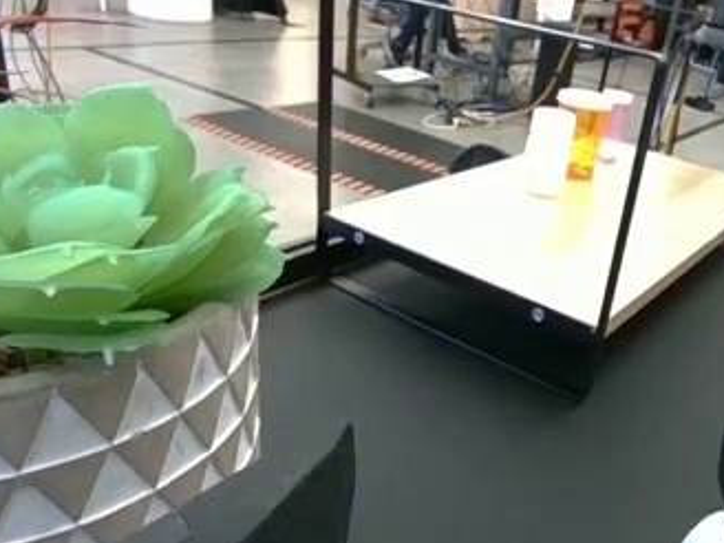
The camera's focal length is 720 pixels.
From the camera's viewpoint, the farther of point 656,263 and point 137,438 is point 656,263.
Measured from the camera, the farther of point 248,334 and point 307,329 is point 307,329.
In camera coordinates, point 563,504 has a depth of twenty-nine centimetres.
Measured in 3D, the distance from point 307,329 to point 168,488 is twenty-five centimetres.
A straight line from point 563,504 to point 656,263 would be twenty centimetres long.
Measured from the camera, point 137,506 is sixteen centimetres away.
